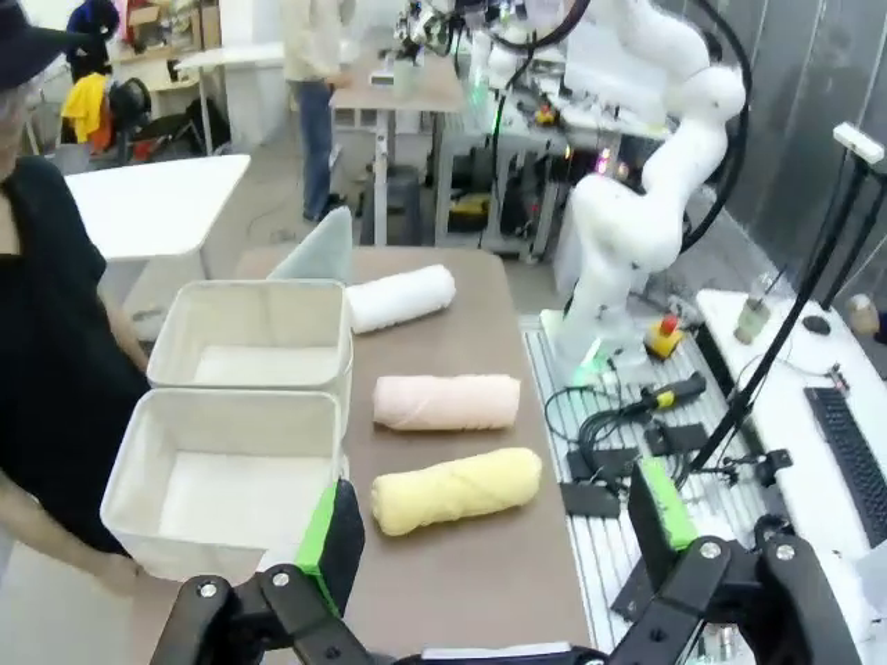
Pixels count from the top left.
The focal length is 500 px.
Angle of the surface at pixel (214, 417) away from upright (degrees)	3
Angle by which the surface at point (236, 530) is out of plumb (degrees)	90
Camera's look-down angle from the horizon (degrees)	42
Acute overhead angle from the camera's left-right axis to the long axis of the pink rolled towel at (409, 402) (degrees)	4
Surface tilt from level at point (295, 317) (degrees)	88
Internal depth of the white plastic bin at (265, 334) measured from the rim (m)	0.138
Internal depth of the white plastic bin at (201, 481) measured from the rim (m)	0.136
